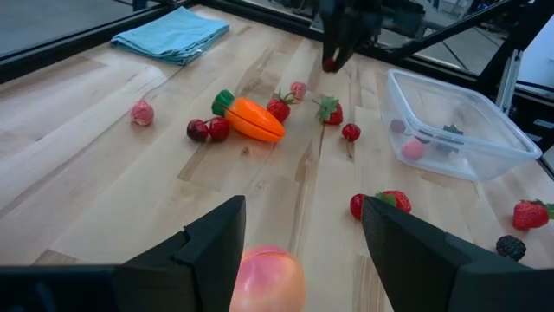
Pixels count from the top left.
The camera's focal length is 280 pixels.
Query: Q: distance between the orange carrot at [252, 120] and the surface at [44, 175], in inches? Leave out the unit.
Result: 8.2
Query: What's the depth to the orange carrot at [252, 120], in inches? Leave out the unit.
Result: 13.2
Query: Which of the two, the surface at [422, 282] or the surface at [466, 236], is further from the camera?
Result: surface at [466, 236]
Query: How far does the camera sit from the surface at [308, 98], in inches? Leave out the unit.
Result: 18.6
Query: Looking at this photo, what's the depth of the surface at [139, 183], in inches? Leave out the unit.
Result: 10.6
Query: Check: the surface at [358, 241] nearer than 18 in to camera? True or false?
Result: True.
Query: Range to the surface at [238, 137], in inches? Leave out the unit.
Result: 13.9
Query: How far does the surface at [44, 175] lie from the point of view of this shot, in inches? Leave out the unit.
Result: 9.9
